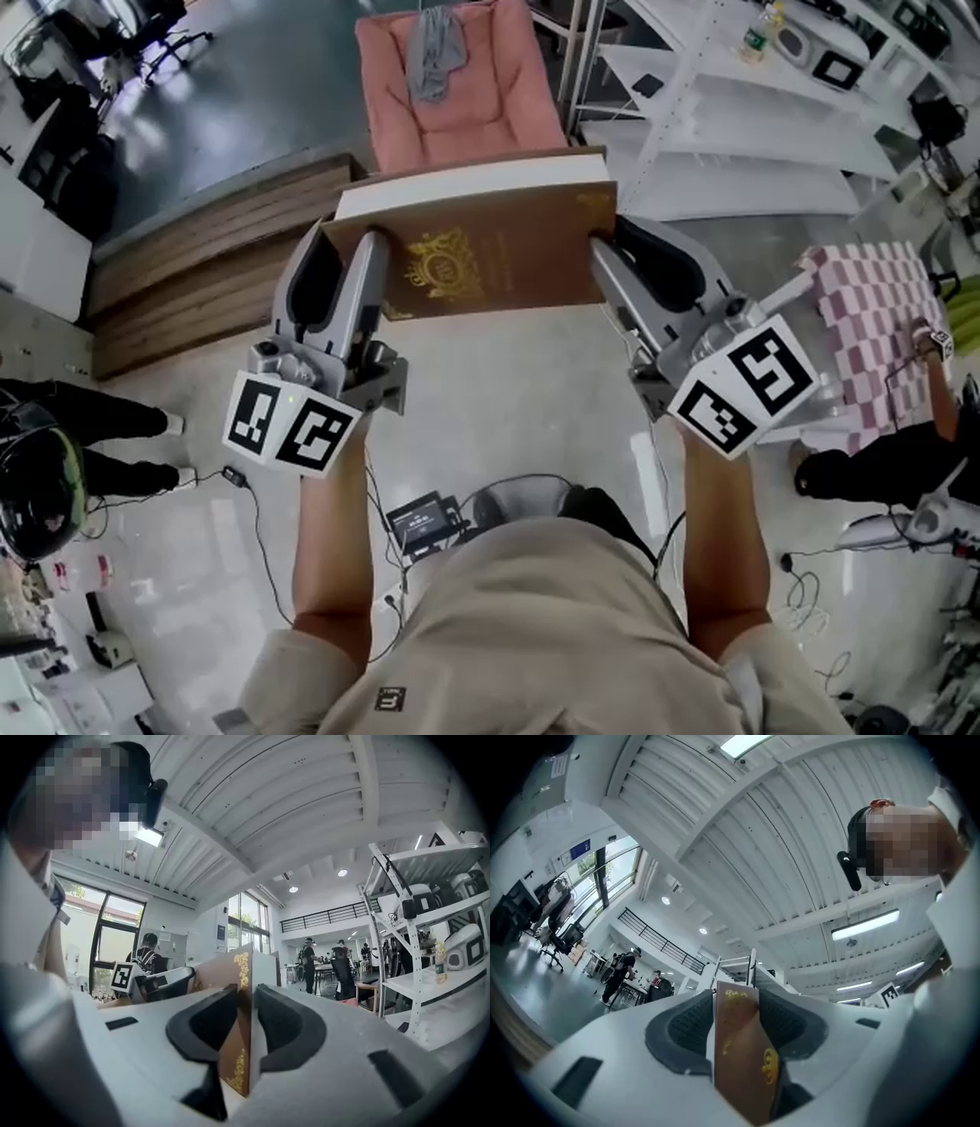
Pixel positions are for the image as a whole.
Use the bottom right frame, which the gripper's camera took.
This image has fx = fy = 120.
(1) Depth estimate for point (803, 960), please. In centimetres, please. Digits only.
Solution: 291.5
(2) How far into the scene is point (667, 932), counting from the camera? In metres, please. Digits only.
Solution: 6.653
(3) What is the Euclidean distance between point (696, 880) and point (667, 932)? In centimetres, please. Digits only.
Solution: 627.4
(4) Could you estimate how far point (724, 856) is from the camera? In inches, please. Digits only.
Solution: 57.1
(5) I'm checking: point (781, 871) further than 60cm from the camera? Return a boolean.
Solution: true
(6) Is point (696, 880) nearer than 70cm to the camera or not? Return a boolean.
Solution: false
